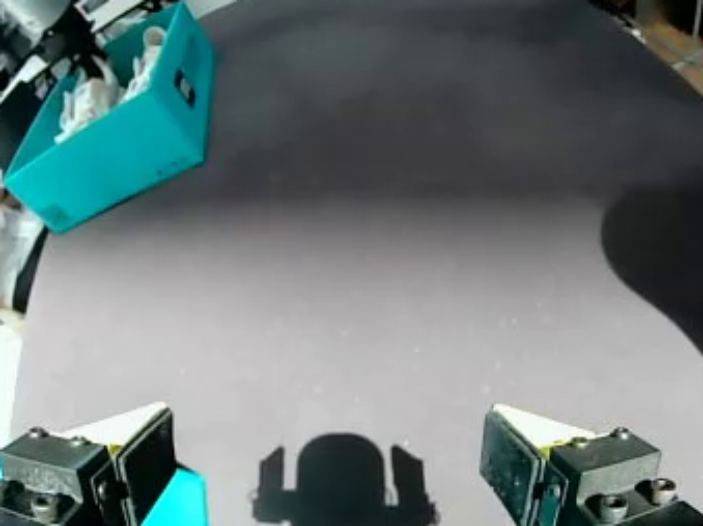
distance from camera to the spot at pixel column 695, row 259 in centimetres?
30.0 cm
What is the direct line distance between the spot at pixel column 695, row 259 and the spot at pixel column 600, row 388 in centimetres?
15.2 cm
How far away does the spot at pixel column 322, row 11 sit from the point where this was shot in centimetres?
74.6 cm
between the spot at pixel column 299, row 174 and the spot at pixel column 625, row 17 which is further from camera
the spot at pixel column 625, row 17
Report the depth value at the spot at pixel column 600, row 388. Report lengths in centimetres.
28.2 cm
